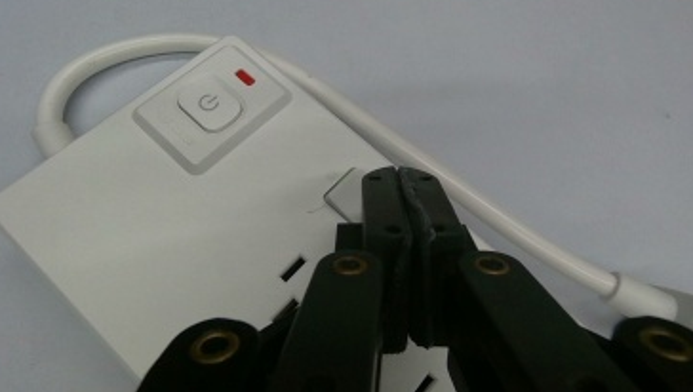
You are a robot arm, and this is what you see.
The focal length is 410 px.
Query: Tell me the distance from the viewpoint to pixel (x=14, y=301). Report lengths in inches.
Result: 4.9 inches, roughly.
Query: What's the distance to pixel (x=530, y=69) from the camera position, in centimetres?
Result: Pixel (x=530, y=69) sits about 17.0 centimetres away.
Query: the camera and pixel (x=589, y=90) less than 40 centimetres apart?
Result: Yes.
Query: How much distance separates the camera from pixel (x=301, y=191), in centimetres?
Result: It's roughly 11.7 centimetres from the lens.
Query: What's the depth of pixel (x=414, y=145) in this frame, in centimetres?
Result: 14.0 centimetres from the camera.
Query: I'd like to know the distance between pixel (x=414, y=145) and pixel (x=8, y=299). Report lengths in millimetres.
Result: The distance is about 131 millimetres.
